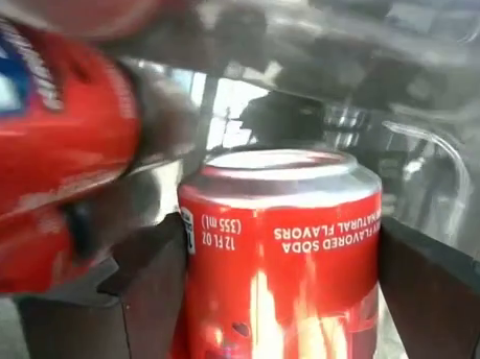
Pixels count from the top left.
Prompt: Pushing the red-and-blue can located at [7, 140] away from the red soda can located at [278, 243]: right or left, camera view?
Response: left

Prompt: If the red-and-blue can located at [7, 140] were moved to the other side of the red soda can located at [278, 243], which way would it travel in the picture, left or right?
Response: right

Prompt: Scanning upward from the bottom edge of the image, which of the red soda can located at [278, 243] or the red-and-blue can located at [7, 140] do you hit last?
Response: the red-and-blue can

